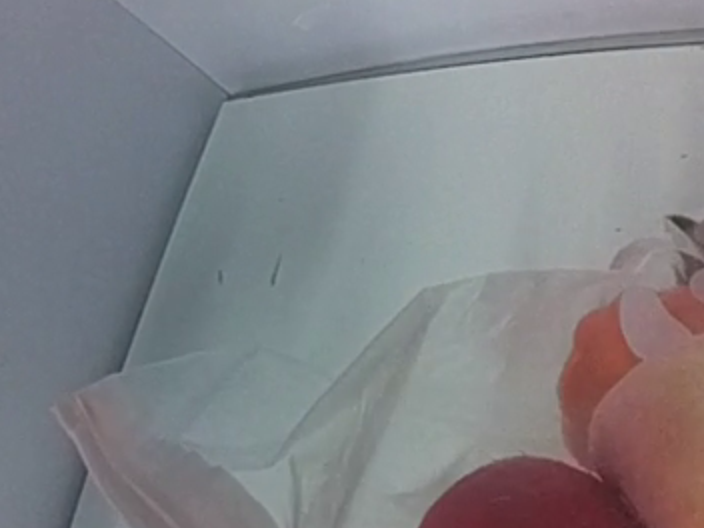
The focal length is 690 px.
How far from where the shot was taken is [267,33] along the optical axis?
0.611 metres

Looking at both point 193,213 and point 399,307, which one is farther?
point 193,213

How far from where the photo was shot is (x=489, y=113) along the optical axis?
1.647 ft

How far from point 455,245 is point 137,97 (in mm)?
357

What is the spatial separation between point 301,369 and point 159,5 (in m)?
0.370

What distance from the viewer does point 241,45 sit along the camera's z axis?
63.6 cm

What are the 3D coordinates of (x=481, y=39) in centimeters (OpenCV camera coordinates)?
(10.7, -18.4, 53.9)

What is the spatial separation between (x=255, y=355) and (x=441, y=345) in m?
0.159

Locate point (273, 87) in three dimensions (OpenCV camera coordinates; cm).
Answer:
(-7.8, -18.0, 68.1)

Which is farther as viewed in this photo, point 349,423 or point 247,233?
point 247,233

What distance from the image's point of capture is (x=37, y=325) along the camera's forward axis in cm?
55.8

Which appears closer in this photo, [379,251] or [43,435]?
[379,251]

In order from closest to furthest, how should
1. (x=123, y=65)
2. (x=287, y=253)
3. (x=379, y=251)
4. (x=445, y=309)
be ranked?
(x=445, y=309) → (x=379, y=251) → (x=287, y=253) → (x=123, y=65)

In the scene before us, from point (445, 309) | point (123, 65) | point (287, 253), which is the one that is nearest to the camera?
point (445, 309)

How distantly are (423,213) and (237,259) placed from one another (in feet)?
0.587

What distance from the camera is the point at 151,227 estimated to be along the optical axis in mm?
655

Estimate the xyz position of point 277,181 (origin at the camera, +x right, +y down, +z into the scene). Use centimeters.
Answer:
(-6.6, -7.3, 60.1)

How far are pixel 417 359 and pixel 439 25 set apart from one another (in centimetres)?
27.4

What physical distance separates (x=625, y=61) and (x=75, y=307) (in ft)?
1.643

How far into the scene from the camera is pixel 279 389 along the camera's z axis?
49.4 centimetres

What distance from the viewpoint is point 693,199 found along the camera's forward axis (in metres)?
0.386

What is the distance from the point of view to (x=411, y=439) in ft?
1.402

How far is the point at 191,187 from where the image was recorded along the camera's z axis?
2.204 feet
